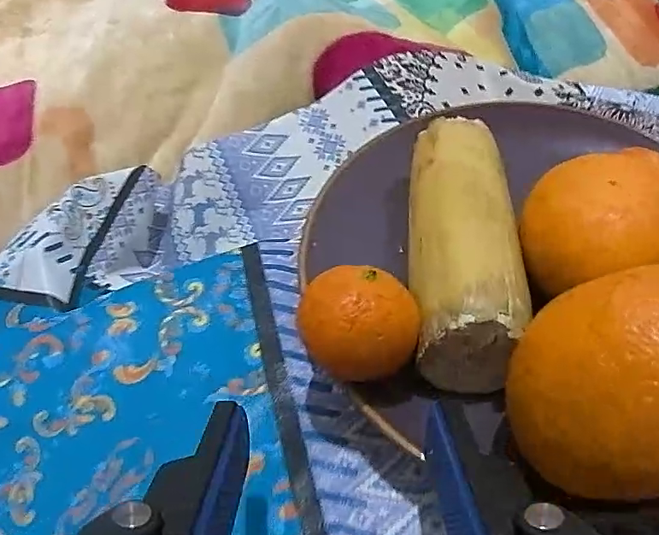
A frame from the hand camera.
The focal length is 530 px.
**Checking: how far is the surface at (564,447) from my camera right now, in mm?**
I'd say 98 mm.

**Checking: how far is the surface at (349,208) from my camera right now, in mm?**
I'd say 200 mm.

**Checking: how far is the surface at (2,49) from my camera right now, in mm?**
I'd say 396 mm.

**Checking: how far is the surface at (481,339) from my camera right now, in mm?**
I'd say 137 mm.

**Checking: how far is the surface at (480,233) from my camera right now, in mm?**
I'd say 154 mm.

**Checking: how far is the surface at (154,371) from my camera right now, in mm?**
I'd say 173 mm.

